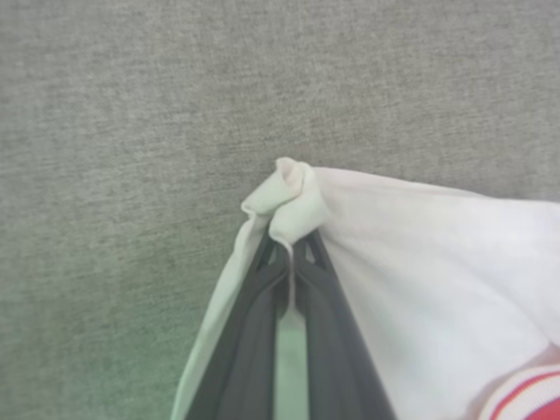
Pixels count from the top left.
(1) is the white sleeve at 440,266 further away than 20 centimeters from cam
A: Yes
B: No
Solution: B: No
(2) How far back from the lens is the point at 414,303?
A: 7 centimeters
B: 14 centimeters
C: 5 centimeters
D: 10 centimeters
Solution: D: 10 centimeters
(3) Can you tell how far the point at 16,150 is from the camera?
A: 6 centimeters
B: 9 centimeters
C: 15 centimeters
D: 3 centimeters
Solution: B: 9 centimeters
(4) From this vantage point, how far off is the point at 235,38?
A: 17 centimeters
B: 10 centimeters
Solution: B: 10 centimeters
(5) depth from camera for the point at 123,213
A: 19 centimeters
B: 13 centimeters
C: 9 centimeters
Solution: C: 9 centimeters
